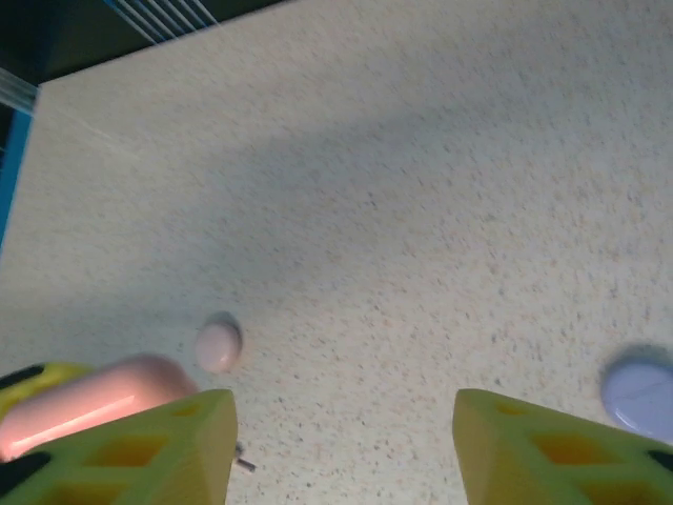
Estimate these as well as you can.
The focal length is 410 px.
How far is the spot at (426, 197) beyond the spot at (617, 285) as seen from the camera (millimetres)? Return JSON.
=> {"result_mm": 73}
Which of these is closer to the viewer: the spot at (556, 286) or the spot at (240, 77)? Return JSON.
=> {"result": "spot at (556, 286)"}
The spot at (131, 223) vs the spot at (347, 146), which is nearer the lens? Return JSON.
=> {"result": "spot at (347, 146)"}
What depth does the camera see the spot at (97, 435) at (millimetres)? Return JSON.
=> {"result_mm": 70}
Please give distance of the spot at (131, 223) from the spot at (617, 285). (in millimetres) Return JSON.
=> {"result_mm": 513}
Between the spot at (97, 435) and the spot at (347, 146), what's the distance (millimetres)? Return JSON.
=> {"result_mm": 368}
I want to know how far the spot at (426, 197) is from the spot at (556, 286). (in millimetres) Return JSON.
=> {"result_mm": 127}
